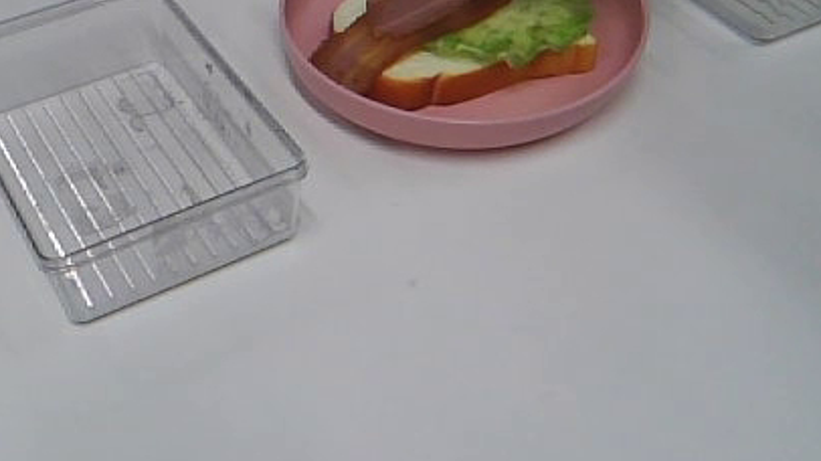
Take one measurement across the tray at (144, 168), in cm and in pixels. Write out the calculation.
Physical size ≈ 13.7 cm
Edges: (7, 197), (236, 76)
Size in pixels = √((236 - 7)² + (197 - 76)²) = 259 px
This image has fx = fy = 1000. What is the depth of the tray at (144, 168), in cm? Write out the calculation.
Depth = focal length · physical size / size in pixels = 1000 · 13.7 / 259 = 52.9 cm
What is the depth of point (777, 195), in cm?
50.9
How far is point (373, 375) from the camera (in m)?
0.444
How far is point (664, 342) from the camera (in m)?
0.449
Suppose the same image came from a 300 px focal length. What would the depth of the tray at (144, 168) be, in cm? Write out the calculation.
Depth = focal length · physical size / size in pixels = 300 · 13.7 / 259 = 15.9 cm
